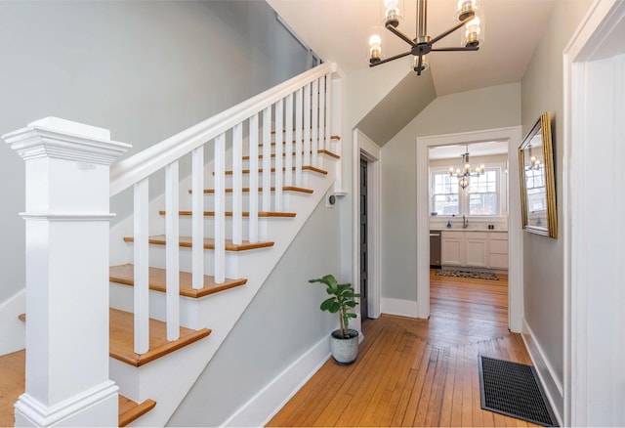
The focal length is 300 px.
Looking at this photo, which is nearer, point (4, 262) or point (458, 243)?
point (4, 262)

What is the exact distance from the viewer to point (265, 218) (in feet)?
5.86

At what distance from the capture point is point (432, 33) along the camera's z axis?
7.25 feet

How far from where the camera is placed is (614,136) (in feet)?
4.61

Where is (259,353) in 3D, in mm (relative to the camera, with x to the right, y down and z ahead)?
(-306, 800, 1717)

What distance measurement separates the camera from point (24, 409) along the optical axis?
81 cm

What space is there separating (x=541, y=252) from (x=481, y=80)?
182 centimetres

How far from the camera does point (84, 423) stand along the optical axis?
84 centimetres

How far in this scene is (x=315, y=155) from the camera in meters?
2.40

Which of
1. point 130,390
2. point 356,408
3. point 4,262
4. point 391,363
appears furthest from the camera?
point 391,363

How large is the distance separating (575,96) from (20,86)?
110 inches

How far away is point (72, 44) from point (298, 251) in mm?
1817

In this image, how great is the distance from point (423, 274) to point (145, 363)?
3082 millimetres

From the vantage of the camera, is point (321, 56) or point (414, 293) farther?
point (414, 293)

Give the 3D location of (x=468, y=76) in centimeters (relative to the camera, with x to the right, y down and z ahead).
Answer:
(153, -135, 294)

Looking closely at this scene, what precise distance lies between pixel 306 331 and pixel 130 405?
1301mm

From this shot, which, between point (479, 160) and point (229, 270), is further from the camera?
point (479, 160)

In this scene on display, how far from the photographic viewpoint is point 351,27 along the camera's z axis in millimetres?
2160

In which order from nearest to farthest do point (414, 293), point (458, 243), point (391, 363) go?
point (391, 363)
point (414, 293)
point (458, 243)

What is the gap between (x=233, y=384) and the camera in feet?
5.05

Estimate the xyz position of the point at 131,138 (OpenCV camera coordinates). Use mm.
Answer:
(-1221, -510, 2014)

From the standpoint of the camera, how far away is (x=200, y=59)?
8.20 feet

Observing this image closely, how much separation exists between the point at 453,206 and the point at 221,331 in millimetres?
7234
